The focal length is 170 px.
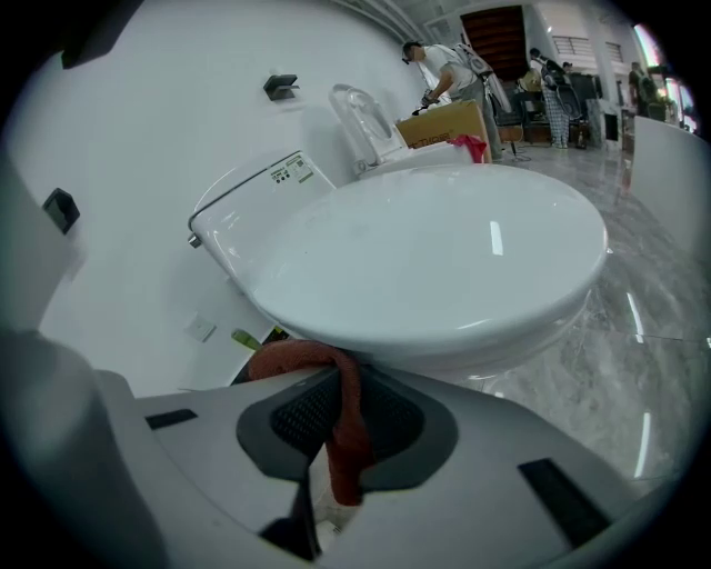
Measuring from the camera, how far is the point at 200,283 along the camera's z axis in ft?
1.668

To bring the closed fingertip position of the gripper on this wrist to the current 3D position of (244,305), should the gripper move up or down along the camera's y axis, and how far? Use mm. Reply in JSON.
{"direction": "down", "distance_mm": 45}

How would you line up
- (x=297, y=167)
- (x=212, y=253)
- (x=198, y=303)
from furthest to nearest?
(x=198, y=303) → (x=297, y=167) → (x=212, y=253)

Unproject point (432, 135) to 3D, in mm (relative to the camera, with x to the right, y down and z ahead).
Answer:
(605, -1141, 983)

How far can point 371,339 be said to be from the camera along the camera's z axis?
90 mm

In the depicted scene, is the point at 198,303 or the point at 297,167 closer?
the point at 297,167

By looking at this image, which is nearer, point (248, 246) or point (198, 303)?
point (248, 246)

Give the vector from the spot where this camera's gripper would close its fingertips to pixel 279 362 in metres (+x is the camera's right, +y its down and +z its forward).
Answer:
(-0.048, 0.006, 0.003)

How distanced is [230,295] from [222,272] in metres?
0.096

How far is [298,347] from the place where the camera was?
0.358 ft

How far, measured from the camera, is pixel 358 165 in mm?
850

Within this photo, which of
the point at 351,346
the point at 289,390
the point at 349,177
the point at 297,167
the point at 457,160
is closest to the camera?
the point at 289,390

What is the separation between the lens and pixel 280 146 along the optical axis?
0.659m

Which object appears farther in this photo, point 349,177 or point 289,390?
point 349,177

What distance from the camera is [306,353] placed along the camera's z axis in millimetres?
106

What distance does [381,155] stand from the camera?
769 mm

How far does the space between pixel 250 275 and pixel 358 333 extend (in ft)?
1.188

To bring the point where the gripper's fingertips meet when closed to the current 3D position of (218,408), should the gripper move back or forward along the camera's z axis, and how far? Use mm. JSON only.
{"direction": "back", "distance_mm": 62}

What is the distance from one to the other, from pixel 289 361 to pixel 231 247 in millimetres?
358

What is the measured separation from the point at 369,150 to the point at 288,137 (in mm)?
430

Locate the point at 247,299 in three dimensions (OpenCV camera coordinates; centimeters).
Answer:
(-46.0, 7.4, 64.7)

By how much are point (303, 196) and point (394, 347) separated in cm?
47.8

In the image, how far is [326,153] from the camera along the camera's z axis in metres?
0.854

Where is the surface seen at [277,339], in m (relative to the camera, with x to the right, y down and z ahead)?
(-0.379, 0.282, 0.758)

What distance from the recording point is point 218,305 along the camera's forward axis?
22.09 inches

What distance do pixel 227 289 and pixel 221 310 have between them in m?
0.089

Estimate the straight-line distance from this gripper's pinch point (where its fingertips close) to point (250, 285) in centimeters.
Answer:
33.8
